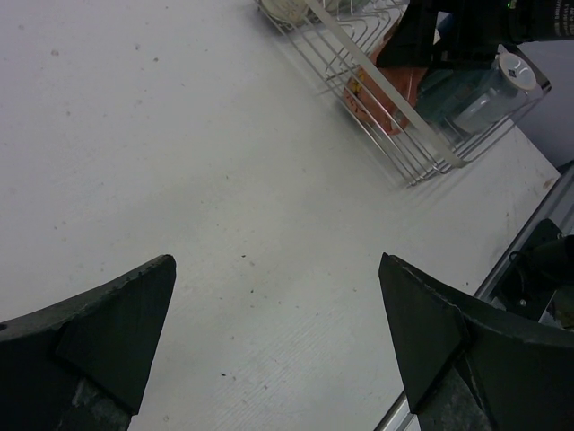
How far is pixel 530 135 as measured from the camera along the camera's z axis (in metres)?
0.696

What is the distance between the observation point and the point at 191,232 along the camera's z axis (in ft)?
1.207

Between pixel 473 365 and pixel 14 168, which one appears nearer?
pixel 473 365

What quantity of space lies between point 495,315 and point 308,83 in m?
0.484

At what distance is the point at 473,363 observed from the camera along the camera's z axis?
0.234 feet

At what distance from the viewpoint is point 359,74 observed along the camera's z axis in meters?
0.457

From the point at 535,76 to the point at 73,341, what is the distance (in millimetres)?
693

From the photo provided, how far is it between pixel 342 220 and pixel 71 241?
0.965 feet

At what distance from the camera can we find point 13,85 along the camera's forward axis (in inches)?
14.23

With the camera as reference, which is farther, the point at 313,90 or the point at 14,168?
the point at 313,90

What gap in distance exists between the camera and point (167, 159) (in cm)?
38.9

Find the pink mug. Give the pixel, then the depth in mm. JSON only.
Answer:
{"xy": [372, 94], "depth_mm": 448}

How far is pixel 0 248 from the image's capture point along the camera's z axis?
0.304 meters

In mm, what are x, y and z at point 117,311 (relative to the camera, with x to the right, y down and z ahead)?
(-51, 27, 100)

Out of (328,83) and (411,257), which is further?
(328,83)

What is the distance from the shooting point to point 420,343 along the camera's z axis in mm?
101

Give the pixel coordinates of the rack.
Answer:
[395,135]

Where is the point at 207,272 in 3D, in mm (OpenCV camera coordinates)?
(-87, 55, 358)

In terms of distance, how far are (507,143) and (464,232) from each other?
245mm
